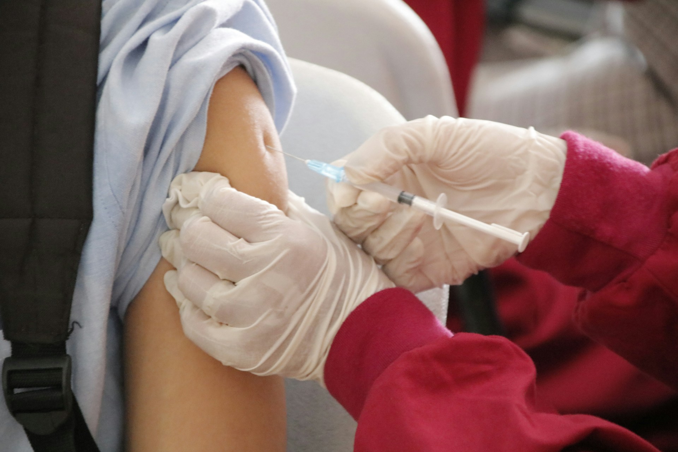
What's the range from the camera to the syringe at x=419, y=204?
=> About 14.4 inches
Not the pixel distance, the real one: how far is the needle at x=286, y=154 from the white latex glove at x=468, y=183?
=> About 3.8 inches
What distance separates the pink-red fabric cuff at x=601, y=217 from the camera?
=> About 15.4 inches
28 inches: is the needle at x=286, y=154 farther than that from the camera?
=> No
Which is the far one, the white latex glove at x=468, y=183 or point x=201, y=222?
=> The white latex glove at x=468, y=183
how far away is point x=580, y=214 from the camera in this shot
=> About 15.4 inches
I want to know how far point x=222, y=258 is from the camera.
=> About 13.8 inches
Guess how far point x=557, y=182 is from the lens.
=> About 15.8 inches
